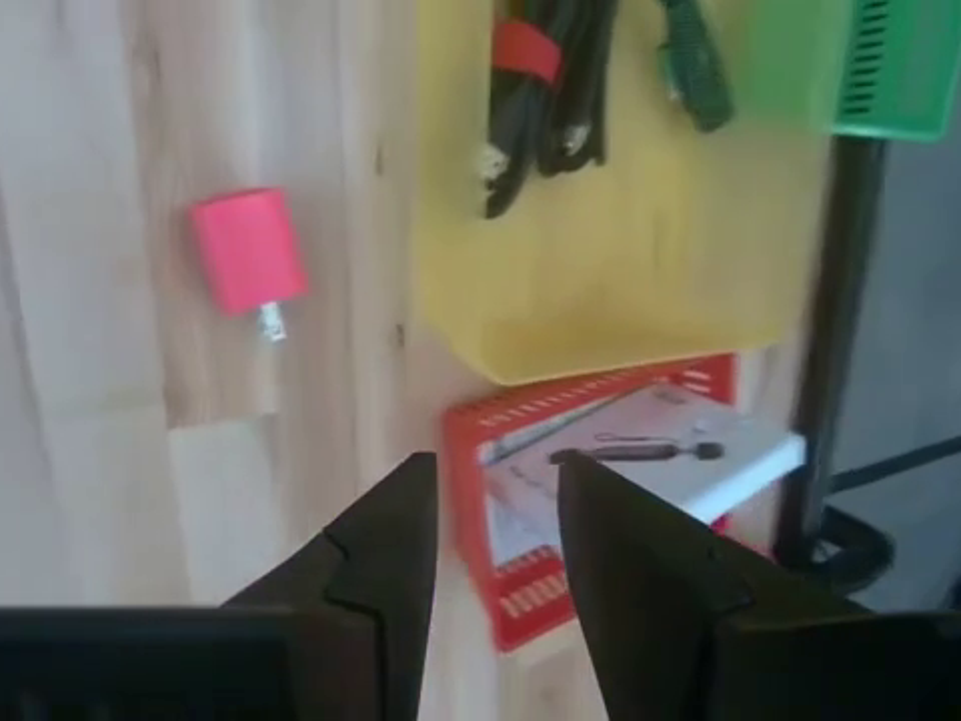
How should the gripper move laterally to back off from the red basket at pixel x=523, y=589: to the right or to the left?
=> left
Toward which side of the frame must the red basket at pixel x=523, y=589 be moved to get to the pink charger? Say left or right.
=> left
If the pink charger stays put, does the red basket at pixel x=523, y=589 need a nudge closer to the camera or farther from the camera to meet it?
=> closer
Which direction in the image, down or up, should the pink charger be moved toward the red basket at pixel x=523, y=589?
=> down
